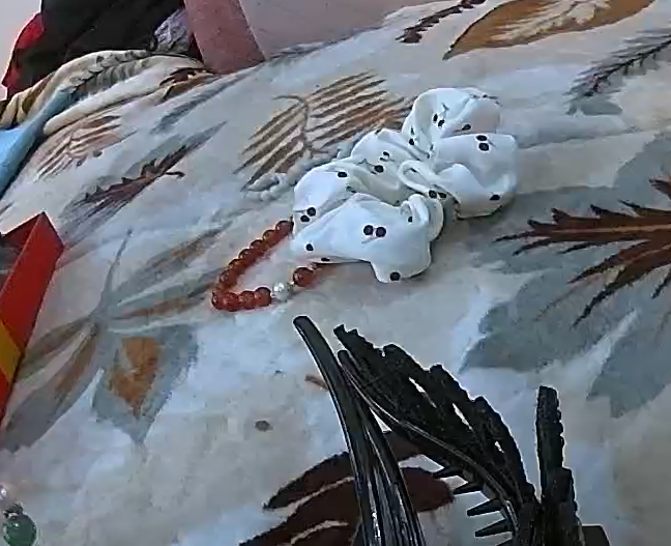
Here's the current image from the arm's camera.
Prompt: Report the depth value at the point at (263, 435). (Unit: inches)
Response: 7.8

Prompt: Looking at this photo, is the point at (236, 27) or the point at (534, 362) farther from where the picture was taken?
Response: point at (236, 27)

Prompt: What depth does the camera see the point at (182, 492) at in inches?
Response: 7.6

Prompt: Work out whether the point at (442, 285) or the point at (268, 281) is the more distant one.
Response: point at (268, 281)

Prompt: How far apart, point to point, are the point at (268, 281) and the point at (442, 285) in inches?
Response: 3.3

